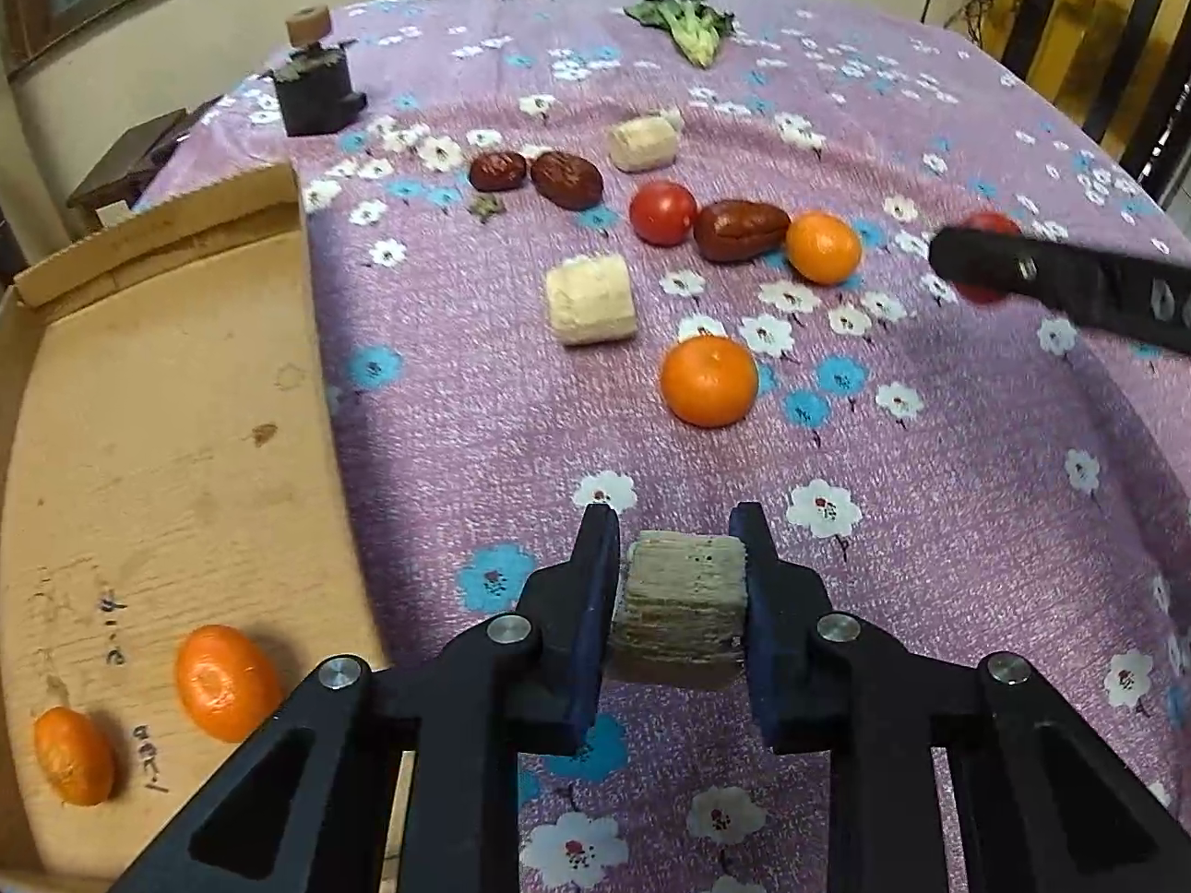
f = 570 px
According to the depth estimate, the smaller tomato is 25.0 centimeters from the camera.
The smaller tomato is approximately 3.1 centimeters in width.
